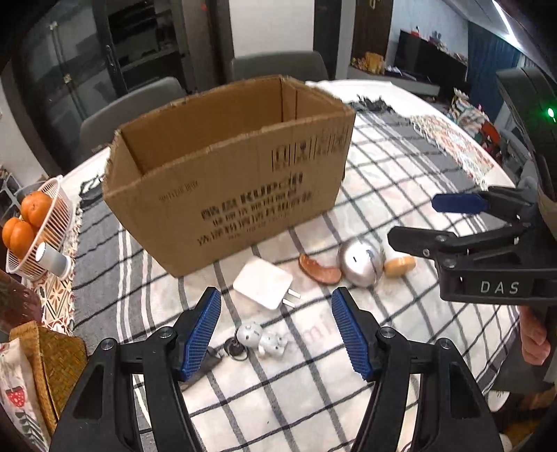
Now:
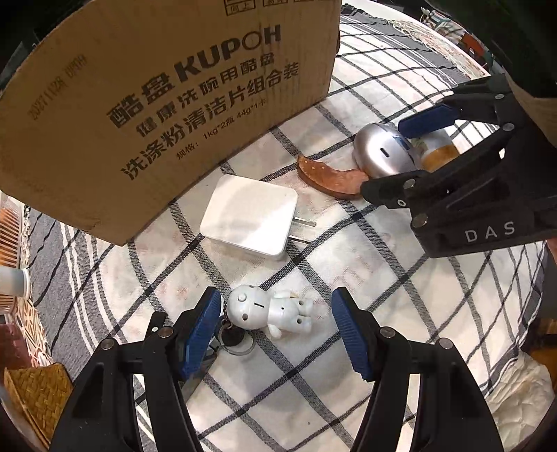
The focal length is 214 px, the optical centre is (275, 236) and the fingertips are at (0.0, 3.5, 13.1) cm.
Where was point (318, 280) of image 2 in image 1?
[294, 330]
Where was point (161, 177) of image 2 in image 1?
[216, 247]
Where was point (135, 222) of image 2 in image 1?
[189, 267]
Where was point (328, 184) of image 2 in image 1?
[314, 274]
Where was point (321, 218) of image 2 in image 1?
[306, 294]
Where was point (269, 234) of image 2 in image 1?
[272, 296]
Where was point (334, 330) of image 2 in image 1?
[298, 361]
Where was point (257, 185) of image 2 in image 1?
[270, 266]
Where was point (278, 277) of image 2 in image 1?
[271, 322]
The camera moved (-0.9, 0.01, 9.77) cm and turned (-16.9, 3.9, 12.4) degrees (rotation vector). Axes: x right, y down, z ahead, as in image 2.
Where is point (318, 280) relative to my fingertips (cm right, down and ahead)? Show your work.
In image 1: (294, 330)
Lens distortion: too large to triangulate
Depth ~ 13.8 cm
Right of the camera = (x - centre x) * depth / focal length = (318 - 275) * 13.8 / 214 = 2.8 cm
Down from the camera = (y - centre y) * depth / focal length = (280 - 236) * 13.8 / 214 = 2.8 cm
From the fingertips = (right, down, depth) - fingertips = (2.8, 2.8, 13.8) - (0.0, 3.5, 13.1) = (2.8, -0.7, 0.7) cm
If I closed now, would that point be between the fingertips? maybe
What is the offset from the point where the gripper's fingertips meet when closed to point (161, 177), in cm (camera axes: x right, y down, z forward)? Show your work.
In image 1: (216, 247)
Lens distortion: too large to triangulate
Depth ~ 12.3 cm
Right of the camera ~ -7.5 cm
Down from the camera ~ -3.9 cm
From the fingertips = (right, down, depth) - fingertips = (-7.5, -3.9, 12.3) - (0.0, 3.5, 13.1) = (-7.5, -7.4, -0.8) cm
If I closed now, would that point be between the fingertips? no
